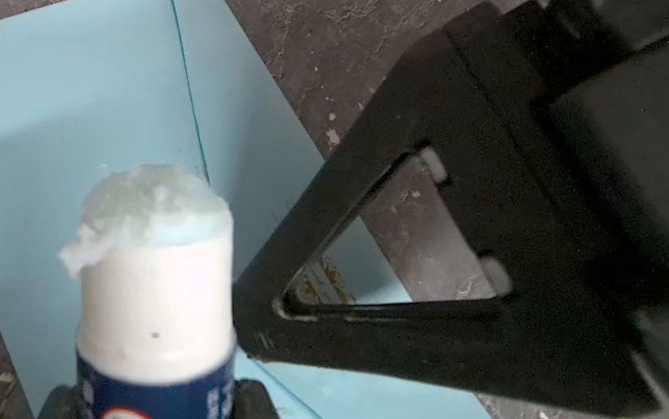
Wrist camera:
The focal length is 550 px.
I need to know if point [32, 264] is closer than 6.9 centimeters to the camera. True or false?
false
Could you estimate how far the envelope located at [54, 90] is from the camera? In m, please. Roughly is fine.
0.14
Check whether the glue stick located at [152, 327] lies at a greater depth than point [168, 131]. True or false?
false
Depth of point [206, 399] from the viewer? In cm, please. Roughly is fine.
7
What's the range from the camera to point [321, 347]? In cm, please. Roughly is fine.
13
